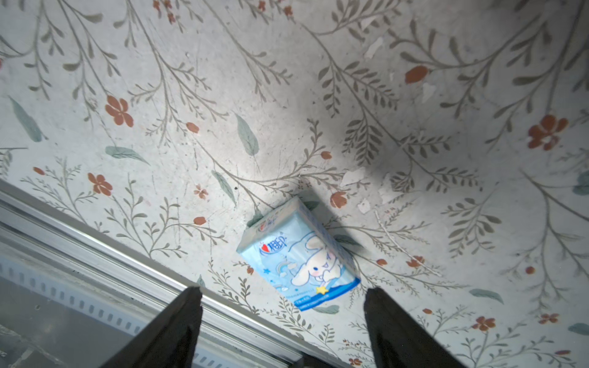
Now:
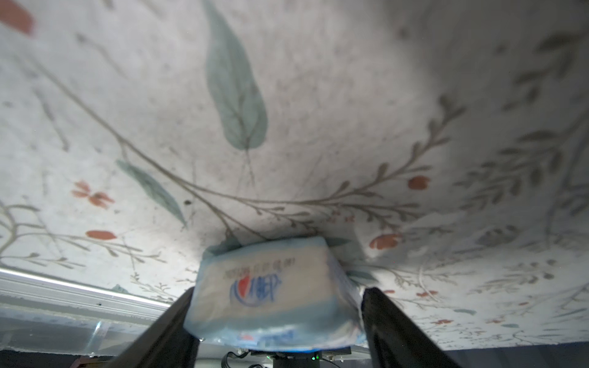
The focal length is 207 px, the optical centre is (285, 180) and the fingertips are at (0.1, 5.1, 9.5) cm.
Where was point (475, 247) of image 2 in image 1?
[397, 194]
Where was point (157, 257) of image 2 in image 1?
[223, 237]
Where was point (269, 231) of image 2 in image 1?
[274, 202]
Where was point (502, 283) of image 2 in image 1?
[464, 235]
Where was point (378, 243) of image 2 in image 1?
[335, 201]
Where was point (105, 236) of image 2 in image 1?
[201, 221]
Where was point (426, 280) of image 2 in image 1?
[398, 240]
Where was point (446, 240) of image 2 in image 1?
[373, 192]
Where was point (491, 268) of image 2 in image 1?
[432, 216]
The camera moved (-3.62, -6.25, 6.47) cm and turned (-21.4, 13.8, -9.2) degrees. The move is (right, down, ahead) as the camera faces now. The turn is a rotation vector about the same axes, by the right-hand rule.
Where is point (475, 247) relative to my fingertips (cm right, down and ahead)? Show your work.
In image 1: (397, 194)
Lens distortion: small
Corrected for the turn = (397, 194) rotated by (21.4, -13.8, 9.2) degrees = (344, 130)
Parallax in x = 344 - 475 = -131 px
Pixels from centre = 344 - 285 = 59 px
Depth = (focal length * move right - pixels from centre * move ahead) / parallax = (207 * (-3.62) - 59 * 6.47) / (-131) = (-749.34 - 381.73) / (-131) = -1131.07 / (-131) = 8.6 cm
Right of the camera: about 8.0 cm
Down from the camera: about 2.6 cm
From the fingertips = (right, down, depth) - fingertips = (8.0, 2.6, 8.6) - (0.1, 5.1, 9.5) = (7.9, -2.5, -0.9) cm
If I closed now, would that point be between the fingertips? no
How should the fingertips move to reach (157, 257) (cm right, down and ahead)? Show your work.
In image 1: (223, 237)
Lens distortion: small
Corrected for the turn = (223, 237) rotated by (21.4, -13.8, 9.2) degrees = (162, 144)
Parallax in y = 144 - 257 = -113 px
Pixels from centre = 144 - 180 = -36 px
Depth = (focal length * move down - pixels from centre * move ahead) / parallax = (207 * (-6.25) - (-36) * 6.47) / (-113) = (-1293.75 - (-232.92)) / (-113) = -1060.83 / (-113) = 9.4 cm
Right of the camera: about -5.8 cm
Down from the camera: about 3.3 cm
From the fingertips = (right, down, depth) - fingertips = (-5.8, 3.3, 9.4) - (0.1, 5.1, 9.5) = (-5.9, -1.8, -0.1) cm
If I closed now, would that point be between the fingertips? no
